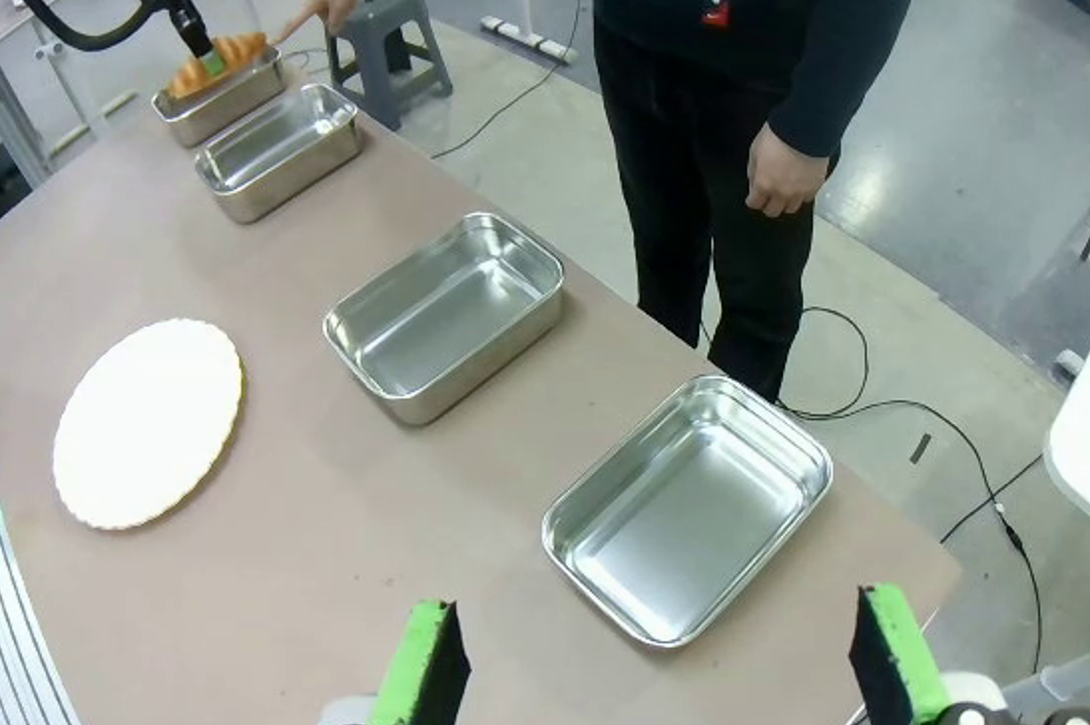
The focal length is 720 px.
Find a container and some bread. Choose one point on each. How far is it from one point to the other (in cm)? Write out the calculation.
Container: at (441, 319), depth ≈ 61.8 cm
Bread: at (242, 48), depth ≈ 77.0 cm
Difference in the image plane ≈ 52.0 cm
Depth difference = 77.0 − 61.8 = 15.2 cm
Straight-line distance = √(difference in the image plane² + depth difference²) = √(52.0² + 15.2²) = 54.2 cm
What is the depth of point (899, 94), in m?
2.276
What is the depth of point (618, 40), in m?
0.831
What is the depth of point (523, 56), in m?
2.436
